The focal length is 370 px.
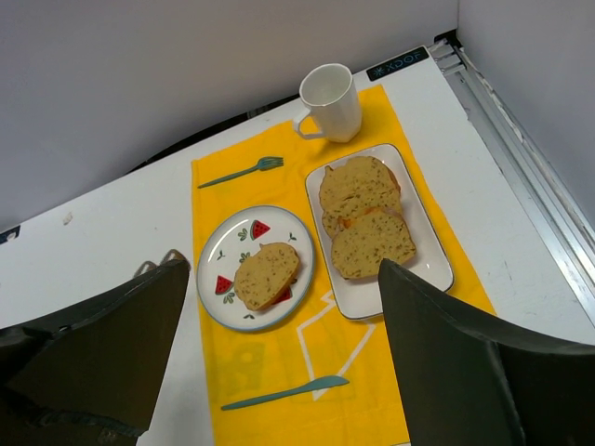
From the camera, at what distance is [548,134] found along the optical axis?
0.51 meters

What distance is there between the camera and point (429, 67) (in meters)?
0.64

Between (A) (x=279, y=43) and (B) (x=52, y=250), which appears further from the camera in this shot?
(B) (x=52, y=250)

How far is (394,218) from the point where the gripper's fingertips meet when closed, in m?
0.36

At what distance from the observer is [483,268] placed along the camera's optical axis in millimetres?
473

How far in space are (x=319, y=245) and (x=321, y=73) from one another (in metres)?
0.27

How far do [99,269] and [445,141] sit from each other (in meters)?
0.68

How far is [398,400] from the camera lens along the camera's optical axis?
0.44 metres

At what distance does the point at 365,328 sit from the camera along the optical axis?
0.49 metres

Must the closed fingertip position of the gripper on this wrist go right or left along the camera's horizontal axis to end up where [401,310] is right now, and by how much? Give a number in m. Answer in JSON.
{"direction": "right", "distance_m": 0.041}

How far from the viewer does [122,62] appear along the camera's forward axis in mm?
612

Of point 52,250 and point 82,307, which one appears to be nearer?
point 82,307

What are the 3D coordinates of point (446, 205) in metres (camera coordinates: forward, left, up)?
(0.525, -0.215, 0.033)

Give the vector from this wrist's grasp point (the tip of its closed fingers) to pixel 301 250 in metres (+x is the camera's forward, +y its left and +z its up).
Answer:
(0.418, -0.012, -0.018)

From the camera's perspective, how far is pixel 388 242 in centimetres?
48.3

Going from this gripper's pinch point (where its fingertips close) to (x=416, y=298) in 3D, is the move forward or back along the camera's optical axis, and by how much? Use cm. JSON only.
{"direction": "back", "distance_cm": 4.1}

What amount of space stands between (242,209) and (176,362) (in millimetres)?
275

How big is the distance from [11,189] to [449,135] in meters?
0.90

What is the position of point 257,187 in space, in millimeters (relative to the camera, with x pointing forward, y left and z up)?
(656, 72, 74)

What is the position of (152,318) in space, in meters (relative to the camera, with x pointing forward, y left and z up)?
(0.113, 0.045, -0.028)

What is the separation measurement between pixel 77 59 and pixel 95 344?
0.68 metres

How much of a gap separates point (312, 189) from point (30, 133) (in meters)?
0.57

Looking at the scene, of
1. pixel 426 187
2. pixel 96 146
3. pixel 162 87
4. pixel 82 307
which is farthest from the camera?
pixel 96 146

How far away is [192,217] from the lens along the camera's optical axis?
2.242 feet

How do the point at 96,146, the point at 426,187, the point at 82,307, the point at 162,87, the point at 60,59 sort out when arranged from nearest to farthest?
the point at 82,307 < the point at 426,187 < the point at 60,59 < the point at 162,87 < the point at 96,146

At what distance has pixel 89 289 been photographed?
0.71 m
